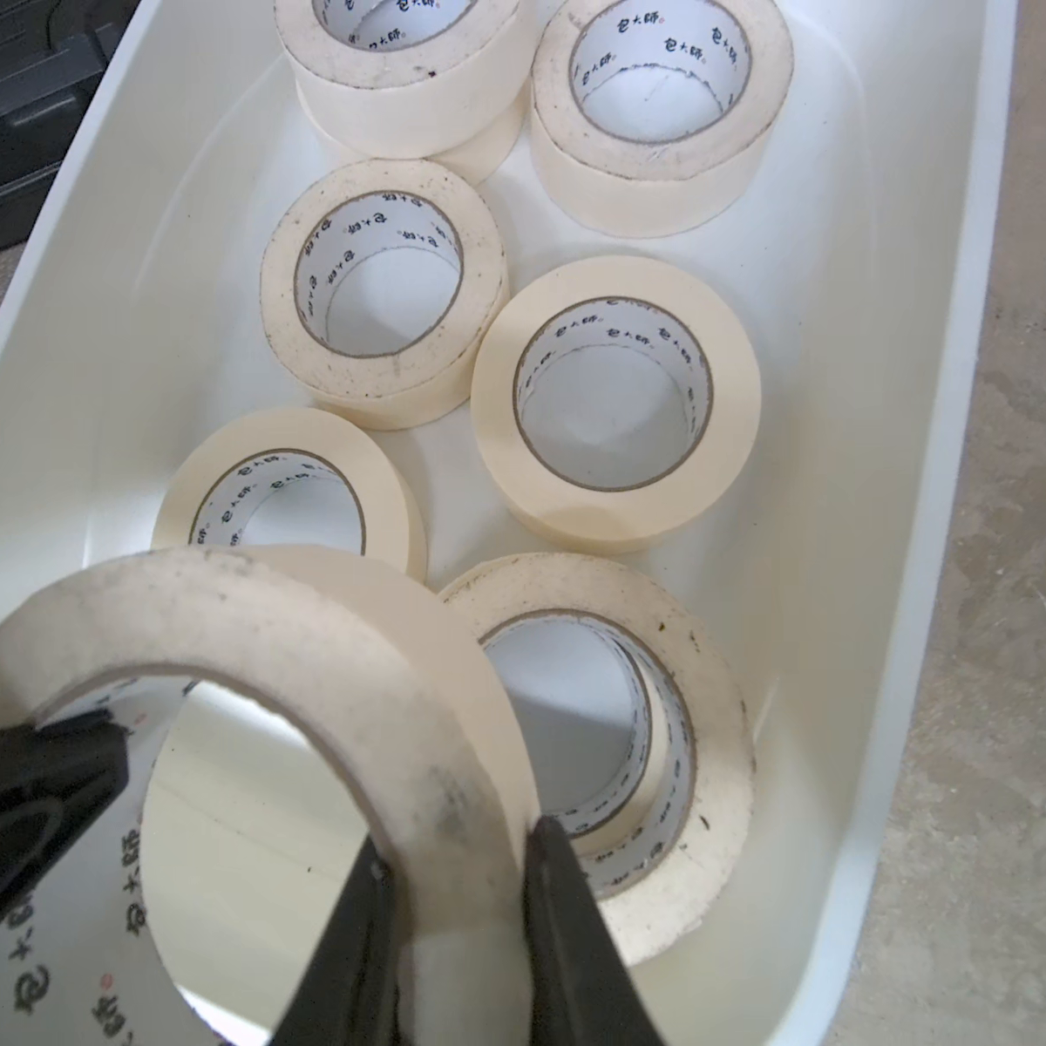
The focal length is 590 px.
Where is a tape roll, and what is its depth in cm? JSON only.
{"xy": [641, 165], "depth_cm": 26.0}
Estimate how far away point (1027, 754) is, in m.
0.23
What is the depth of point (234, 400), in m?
0.31
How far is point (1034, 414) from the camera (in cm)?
25.4
